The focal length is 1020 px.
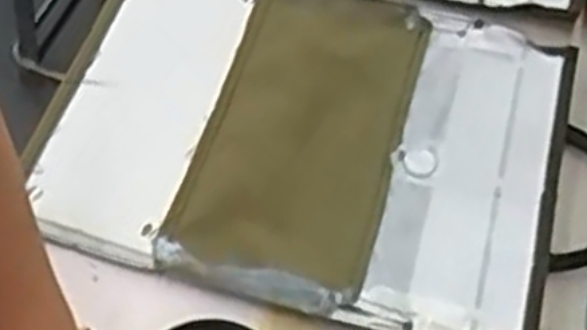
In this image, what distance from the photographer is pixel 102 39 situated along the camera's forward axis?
0.683 metres

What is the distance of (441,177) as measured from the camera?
0.640 metres

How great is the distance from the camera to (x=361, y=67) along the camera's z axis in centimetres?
69.8

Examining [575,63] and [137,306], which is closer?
[137,306]

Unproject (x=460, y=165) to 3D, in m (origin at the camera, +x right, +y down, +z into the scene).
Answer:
(0.102, 0.000, 0.641)

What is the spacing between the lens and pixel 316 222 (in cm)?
61.4

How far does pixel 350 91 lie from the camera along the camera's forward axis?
2.252 feet

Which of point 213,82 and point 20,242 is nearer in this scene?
point 20,242

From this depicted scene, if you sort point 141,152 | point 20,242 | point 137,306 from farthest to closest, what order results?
point 141,152 → point 137,306 → point 20,242

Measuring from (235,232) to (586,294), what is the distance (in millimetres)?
205

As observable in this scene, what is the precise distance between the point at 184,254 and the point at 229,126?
0.097 m

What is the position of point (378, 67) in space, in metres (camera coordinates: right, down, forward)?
(0.057, -0.066, 0.699)

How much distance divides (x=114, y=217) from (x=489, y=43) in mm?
277

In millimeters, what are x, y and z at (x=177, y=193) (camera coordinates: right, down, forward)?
(-72, 18, 632)

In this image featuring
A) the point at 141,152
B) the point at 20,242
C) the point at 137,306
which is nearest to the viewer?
the point at 20,242

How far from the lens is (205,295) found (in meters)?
0.592

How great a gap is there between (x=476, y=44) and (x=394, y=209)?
0.142 m

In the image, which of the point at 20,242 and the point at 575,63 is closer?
the point at 20,242

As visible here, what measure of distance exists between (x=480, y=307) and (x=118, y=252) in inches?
8.26

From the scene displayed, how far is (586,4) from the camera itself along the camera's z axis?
2.396ft

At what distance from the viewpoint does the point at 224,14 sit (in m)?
0.729

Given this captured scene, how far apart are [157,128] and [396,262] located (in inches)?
7.12

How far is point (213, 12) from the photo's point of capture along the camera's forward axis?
73.0cm
